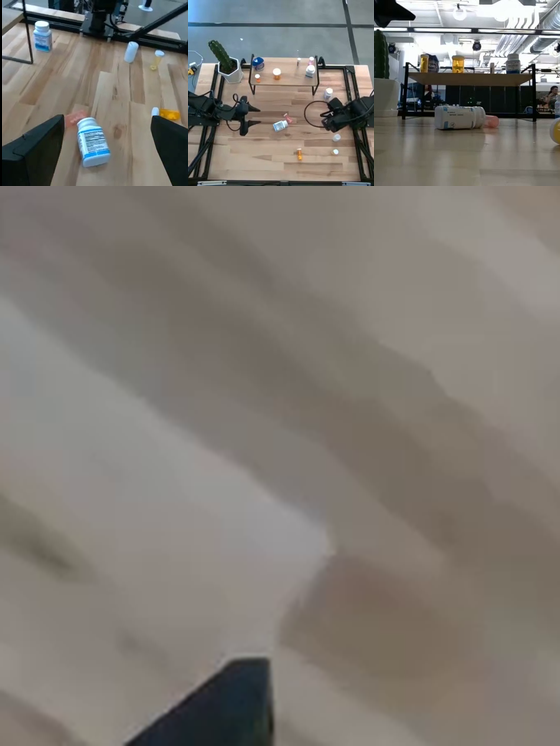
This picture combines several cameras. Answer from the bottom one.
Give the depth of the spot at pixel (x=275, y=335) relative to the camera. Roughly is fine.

Around 31 cm.

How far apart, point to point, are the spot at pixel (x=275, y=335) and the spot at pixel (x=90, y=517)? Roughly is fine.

Best guess: 7 cm.

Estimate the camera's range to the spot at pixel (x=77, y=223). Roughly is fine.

31 cm.

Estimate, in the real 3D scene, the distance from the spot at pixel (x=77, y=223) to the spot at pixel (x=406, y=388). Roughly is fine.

Somewhere around 11 cm.

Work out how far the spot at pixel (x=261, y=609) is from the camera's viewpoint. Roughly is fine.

The depth is 30 cm.

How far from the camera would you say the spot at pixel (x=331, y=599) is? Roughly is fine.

Depth: 30 cm.

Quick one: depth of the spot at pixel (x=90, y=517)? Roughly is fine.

About 31 cm.

